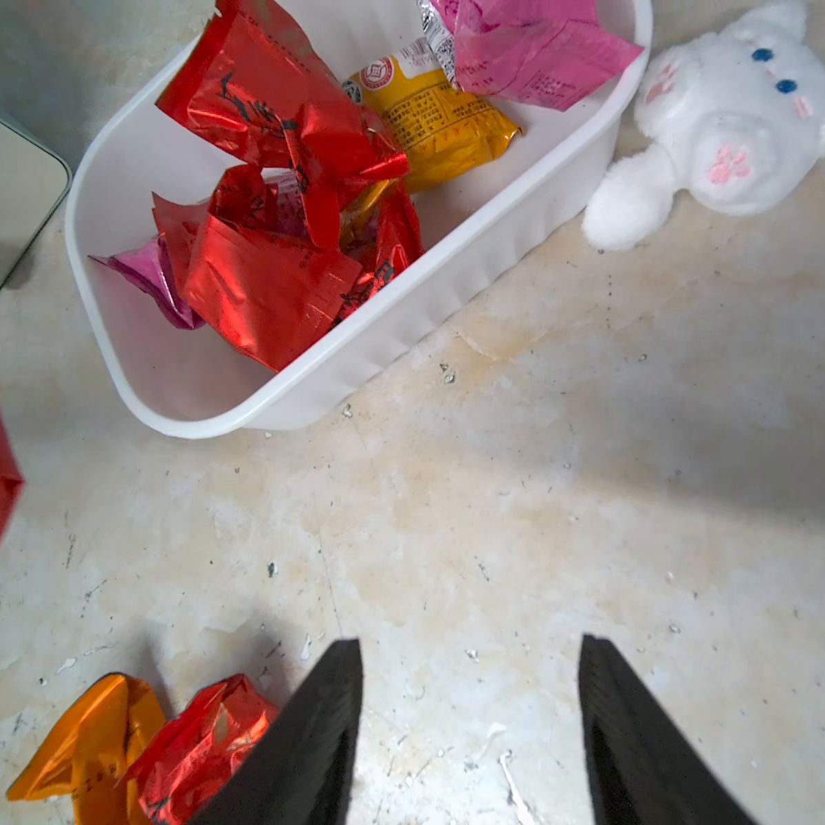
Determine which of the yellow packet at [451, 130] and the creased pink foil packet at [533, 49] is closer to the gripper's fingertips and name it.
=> The creased pink foil packet
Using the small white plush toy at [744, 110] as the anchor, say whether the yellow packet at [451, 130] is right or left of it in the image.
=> Left
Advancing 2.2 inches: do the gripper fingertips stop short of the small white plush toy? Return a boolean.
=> True
